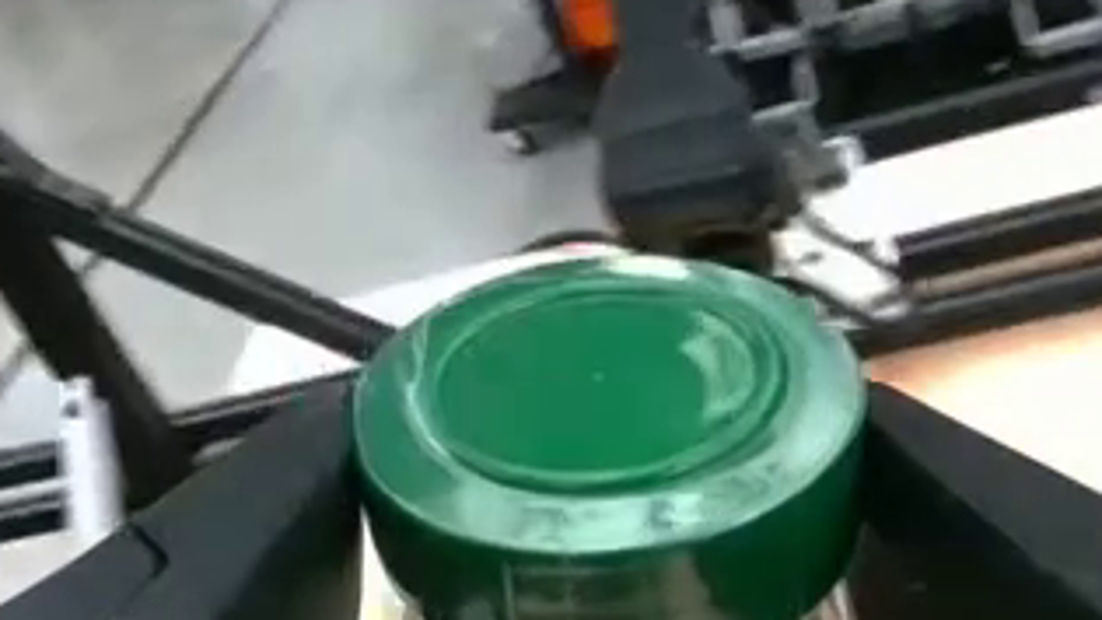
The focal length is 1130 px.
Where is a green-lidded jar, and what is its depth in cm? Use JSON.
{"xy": [606, 418], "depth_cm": 9.2}
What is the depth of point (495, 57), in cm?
311.7
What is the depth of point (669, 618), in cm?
8.2
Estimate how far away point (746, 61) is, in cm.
215.1
